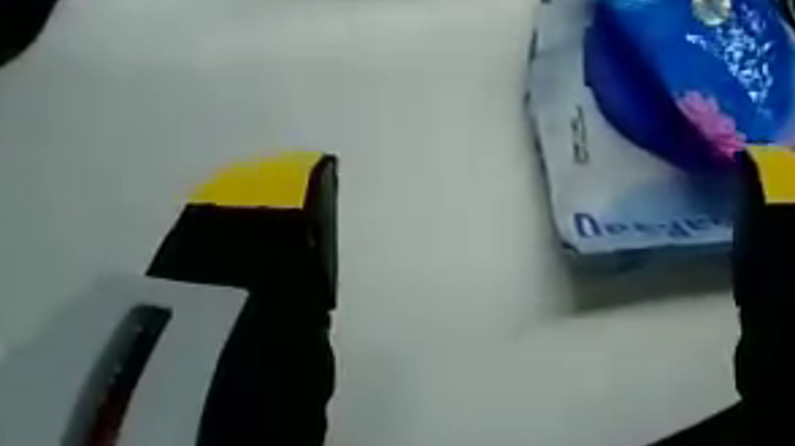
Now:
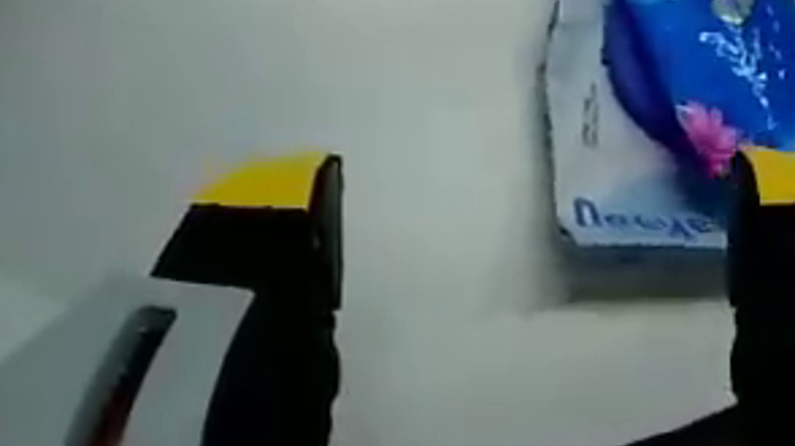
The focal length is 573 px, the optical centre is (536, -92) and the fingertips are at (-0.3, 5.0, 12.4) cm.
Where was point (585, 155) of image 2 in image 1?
[579, 172]
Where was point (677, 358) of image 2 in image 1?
[683, 359]
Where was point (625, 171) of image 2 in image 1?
[620, 183]
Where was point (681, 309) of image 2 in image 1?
[686, 307]
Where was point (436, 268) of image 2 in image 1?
[446, 294]
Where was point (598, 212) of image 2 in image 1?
[598, 223]
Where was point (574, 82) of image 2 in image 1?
[560, 106]
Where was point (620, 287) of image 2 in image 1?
[625, 292]
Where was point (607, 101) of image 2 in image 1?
[594, 120]
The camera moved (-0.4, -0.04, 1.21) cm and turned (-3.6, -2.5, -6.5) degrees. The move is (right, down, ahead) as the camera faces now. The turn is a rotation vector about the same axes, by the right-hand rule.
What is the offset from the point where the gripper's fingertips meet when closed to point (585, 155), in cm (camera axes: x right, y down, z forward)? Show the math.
Match in image 1: (579, 172)
Lens distortion: too large to triangulate
Depth by eye ≈ 18.2 cm
Right of the camera ≈ 1.7 cm
Down from the camera ≈ 8.4 cm
From the fingertips = (right, down, depth) - fingertips = (1.7, 8.4, 18.2) - (-0.3, 5.0, 12.4) = (2.0, 3.4, 5.8) cm
Between the fingers? no
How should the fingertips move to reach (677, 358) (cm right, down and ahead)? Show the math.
Match in image 1: (683, 359)
Lens distortion: too large to triangulate
Depth by eye ≈ 13.9 cm
Right of the camera ≈ 4.6 cm
Down from the camera ≈ 14.6 cm
From the fingertips = (right, down, depth) - fingertips = (4.6, 14.6, 13.9) - (-0.3, 5.0, 12.4) = (4.9, 9.6, 1.5) cm
Between the fingers? no
